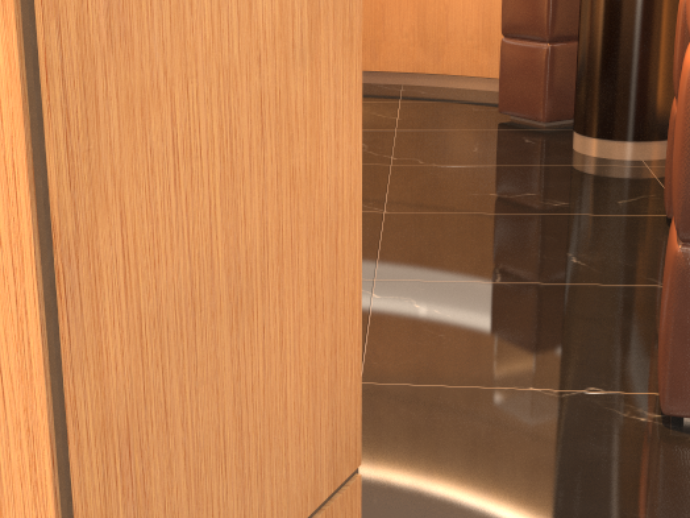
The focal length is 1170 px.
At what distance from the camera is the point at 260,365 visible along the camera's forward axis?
0.84 meters

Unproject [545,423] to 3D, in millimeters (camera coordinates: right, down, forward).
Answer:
(551, 455, 3317)

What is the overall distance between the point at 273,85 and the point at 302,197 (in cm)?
10

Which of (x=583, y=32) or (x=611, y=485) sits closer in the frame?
(x=611, y=485)

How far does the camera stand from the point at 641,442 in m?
3.22

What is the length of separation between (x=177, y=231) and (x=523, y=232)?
178 inches

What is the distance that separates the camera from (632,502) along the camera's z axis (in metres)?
2.90

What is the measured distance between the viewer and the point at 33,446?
0.65 m

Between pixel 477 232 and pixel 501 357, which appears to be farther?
pixel 477 232

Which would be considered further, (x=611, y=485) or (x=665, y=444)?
(x=665, y=444)

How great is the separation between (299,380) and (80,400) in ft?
0.92

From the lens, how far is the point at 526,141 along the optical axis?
699cm

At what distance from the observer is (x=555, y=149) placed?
677 centimetres

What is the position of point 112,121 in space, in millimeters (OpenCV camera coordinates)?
(-130, -77, 645)

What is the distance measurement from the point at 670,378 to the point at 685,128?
68cm

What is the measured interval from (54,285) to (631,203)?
521 cm

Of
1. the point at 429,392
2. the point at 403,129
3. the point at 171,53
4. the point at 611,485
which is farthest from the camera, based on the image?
the point at 403,129

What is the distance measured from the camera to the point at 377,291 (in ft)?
14.4

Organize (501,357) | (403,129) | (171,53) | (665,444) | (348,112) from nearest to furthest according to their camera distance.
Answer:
(171,53) → (348,112) → (665,444) → (501,357) → (403,129)

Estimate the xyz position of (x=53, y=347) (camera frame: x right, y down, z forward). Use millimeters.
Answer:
(-160, 49, 630)

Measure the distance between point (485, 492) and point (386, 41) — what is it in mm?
6453

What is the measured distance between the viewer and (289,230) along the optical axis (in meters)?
0.86

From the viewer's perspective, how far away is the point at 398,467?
10.0ft
